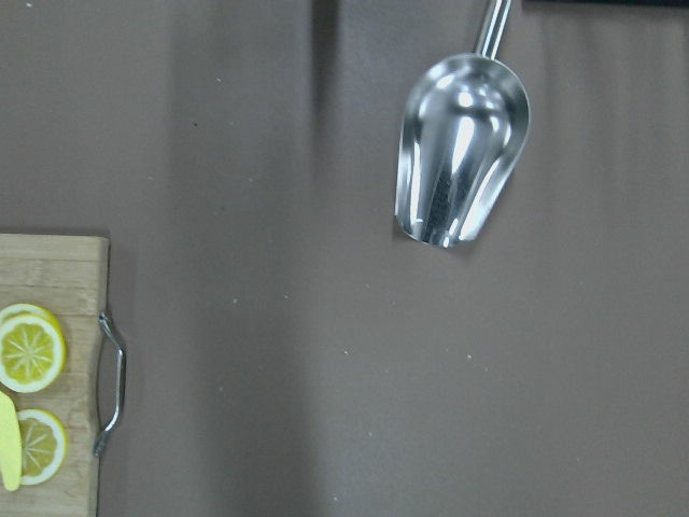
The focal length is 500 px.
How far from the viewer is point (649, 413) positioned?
0.412 metres

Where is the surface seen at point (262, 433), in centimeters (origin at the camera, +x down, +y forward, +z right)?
(14.7, 41.3, -6.9)

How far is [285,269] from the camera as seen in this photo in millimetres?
420

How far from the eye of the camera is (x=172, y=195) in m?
0.424

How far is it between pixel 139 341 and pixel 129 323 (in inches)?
0.69

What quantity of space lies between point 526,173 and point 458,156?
0.071 metres

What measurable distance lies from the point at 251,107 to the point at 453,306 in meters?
0.242

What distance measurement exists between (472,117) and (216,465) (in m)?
0.350

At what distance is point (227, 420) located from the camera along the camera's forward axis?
414 millimetres

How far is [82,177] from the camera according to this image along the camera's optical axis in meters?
0.426

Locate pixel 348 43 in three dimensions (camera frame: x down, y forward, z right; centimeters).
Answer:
(-18.4, 43.0, 0.2)

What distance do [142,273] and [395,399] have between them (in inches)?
9.35

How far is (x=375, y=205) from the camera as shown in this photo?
42.3cm

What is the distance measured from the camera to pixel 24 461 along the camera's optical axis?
0.389 m

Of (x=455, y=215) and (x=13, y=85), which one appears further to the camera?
(x=13, y=85)

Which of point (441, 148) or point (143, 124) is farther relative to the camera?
point (143, 124)

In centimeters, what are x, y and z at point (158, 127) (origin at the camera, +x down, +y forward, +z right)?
(-11.1, 42.8, -16.1)

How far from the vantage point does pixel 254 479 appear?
1.350 ft

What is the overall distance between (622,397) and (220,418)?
0.335 meters

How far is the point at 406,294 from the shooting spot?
16.48 inches
